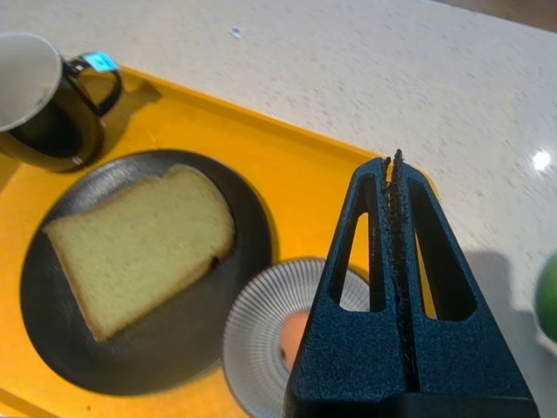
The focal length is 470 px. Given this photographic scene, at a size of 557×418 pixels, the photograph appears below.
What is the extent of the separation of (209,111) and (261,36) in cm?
10.2

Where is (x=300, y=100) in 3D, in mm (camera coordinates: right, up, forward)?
(22, 106, 448)

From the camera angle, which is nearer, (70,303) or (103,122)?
(70,303)

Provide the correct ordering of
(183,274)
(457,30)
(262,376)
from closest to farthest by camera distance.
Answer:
1. (262,376)
2. (183,274)
3. (457,30)

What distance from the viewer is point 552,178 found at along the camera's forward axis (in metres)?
0.383

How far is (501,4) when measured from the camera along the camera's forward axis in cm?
140.0

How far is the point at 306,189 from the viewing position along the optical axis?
0.414m

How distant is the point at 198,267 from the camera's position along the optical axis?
0.378 meters

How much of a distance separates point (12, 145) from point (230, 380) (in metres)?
0.248

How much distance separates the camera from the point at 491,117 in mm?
412

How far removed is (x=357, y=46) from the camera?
46.0 centimetres

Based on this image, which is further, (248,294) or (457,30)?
(457,30)

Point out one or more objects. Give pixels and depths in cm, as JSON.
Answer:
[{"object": "bowl", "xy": [260, 328], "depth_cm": 33.9}]

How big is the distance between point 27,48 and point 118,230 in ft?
0.530

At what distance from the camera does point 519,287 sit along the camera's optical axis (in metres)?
0.357

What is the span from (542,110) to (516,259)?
15.2cm

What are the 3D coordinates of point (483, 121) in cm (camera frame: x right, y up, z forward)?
(19.3, 8.3, 41.2)

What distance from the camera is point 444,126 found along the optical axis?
41.6 cm
